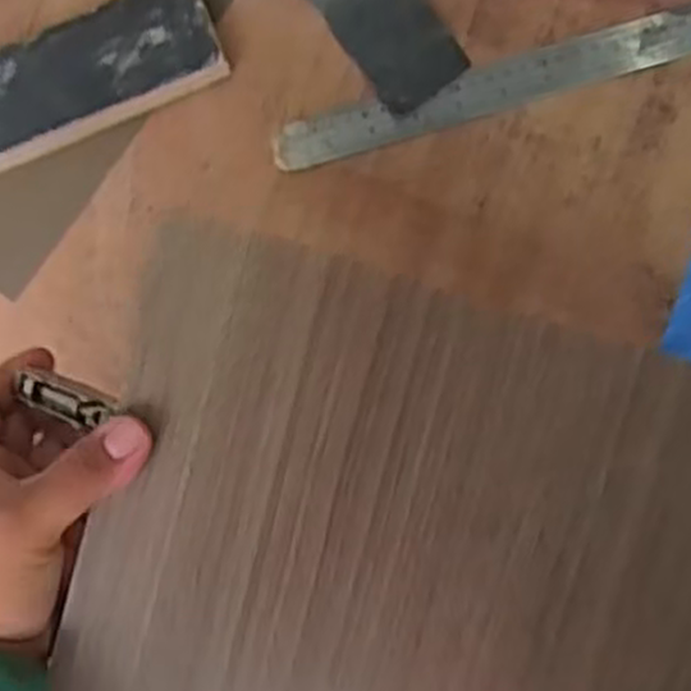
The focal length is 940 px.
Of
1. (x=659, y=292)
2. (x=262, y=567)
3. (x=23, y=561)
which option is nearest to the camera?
(x=23, y=561)

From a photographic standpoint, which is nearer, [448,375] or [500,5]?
[448,375]

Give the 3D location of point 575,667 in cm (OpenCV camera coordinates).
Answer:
(10.5, 14.7, 41.7)

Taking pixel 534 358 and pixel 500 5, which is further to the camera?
pixel 500 5

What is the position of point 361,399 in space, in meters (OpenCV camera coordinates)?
(0.007, 0.023, 0.396)

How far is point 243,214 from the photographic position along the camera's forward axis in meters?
0.541

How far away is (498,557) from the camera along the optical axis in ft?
1.343

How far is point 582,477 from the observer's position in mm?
410

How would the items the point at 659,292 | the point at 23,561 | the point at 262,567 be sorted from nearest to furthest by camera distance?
1. the point at 23,561
2. the point at 262,567
3. the point at 659,292

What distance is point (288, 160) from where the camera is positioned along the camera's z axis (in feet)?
1.774

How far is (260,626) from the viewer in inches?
15.65

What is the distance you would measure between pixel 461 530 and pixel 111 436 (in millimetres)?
154

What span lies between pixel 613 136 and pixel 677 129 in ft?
0.114

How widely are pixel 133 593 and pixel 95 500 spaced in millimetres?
44

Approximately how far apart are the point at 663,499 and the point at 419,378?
12.7 cm

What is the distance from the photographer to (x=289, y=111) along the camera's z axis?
548 mm

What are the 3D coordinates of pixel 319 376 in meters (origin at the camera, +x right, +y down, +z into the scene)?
(-0.011, 0.013, 0.393)

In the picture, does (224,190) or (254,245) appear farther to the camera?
(224,190)

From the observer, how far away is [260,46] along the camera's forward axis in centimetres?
55.2

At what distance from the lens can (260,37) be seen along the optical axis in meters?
0.553

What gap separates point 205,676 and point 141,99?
31.5cm

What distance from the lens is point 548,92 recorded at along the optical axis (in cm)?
53.5

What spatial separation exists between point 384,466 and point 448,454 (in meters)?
0.028
